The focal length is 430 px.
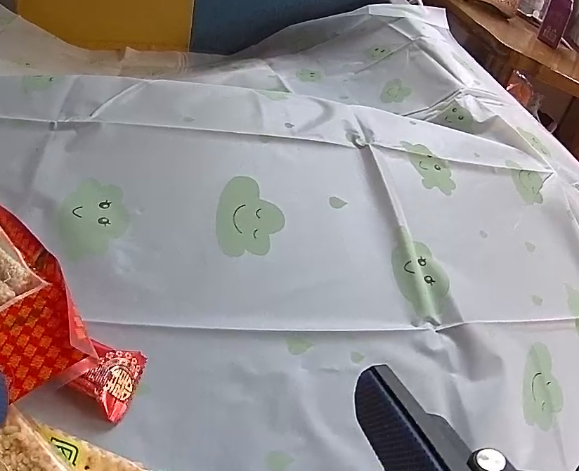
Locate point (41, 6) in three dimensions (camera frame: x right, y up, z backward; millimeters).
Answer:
(-473, 478, -680)

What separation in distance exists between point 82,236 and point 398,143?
0.279 meters

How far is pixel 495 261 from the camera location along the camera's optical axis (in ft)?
1.038

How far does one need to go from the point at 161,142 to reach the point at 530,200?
13.77 inches

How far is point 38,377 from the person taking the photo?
141 mm

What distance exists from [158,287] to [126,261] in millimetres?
26

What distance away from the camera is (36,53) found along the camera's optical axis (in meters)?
0.608

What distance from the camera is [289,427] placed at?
198 millimetres

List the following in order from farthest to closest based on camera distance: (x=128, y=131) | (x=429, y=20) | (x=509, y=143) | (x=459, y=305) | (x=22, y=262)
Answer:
(x=429, y=20)
(x=509, y=143)
(x=128, y=131)
(x=459, y=305)
(x=22, y=262)

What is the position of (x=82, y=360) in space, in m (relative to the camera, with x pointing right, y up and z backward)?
(-0.081, -0.051, -0.153)

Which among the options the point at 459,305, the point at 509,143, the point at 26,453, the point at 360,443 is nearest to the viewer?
the point at 26,453

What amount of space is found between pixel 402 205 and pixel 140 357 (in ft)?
0.727

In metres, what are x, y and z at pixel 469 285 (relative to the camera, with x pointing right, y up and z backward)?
(0.132, -0.034, -0.292)

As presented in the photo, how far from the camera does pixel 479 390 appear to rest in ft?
0.782

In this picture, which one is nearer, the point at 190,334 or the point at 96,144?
the point at 190,334

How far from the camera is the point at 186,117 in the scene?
13.06 inches

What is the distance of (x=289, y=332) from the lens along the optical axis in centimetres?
23.4

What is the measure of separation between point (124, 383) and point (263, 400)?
69 mm

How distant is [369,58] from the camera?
67.9cm

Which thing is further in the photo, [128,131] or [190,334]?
[128,131]

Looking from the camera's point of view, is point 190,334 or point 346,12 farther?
point 346,12

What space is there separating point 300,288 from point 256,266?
3.0 cm

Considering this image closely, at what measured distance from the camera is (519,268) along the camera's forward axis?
321mm
